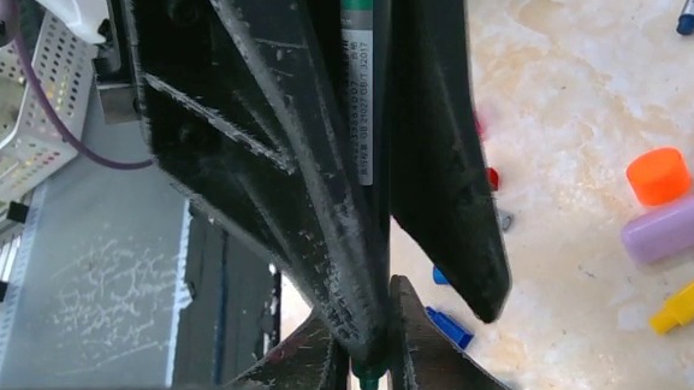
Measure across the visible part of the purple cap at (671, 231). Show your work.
Physical size: about 2.2 cm
Edges: (662, 208), (679, 250)
Size in pixels = sqrt((679 - 662)^2 + (250 - 208)^2) = 45 px
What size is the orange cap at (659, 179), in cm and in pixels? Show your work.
Physical size: about 2.7 cm
Edges: (649, 151), (668, 201)
Size in pixels = sqrt((668 - 649)^2 + (201 - 151)^2) = 53 px
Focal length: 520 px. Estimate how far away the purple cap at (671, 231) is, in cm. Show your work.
Distance = focal length * physical size / size in pixels = 520 * 2.2 / 45 = 25.4 cm
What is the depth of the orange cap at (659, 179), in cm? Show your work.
Distance = focal length * physical size / size in pixels = 520 * 2.7 / 53 = 26.5 cm
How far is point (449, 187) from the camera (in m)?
0.100
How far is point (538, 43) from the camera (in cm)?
35.0
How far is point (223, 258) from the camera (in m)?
0.458
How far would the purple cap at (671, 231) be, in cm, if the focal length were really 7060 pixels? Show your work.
Distance = focal length * physical size / size in pixels = 7060 * 2.2 / 45 = 345.2 cm
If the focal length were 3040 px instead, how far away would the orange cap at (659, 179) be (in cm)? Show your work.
Distance = focal length * physical size / size in pixels = 3040 * 2.7 / 53 = 154.9 cm
